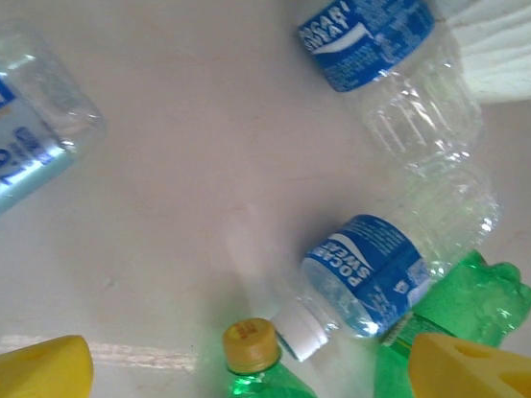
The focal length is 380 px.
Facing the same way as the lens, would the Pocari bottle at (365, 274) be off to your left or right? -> right
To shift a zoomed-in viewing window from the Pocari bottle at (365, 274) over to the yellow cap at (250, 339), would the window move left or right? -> left
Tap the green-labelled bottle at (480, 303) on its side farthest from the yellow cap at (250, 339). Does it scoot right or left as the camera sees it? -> left
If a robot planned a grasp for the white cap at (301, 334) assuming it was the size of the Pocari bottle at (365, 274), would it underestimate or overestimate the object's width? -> overestimate
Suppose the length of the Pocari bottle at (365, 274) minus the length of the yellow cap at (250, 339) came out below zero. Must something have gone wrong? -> yes
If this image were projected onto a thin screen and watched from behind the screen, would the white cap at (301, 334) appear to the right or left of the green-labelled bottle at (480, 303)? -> right
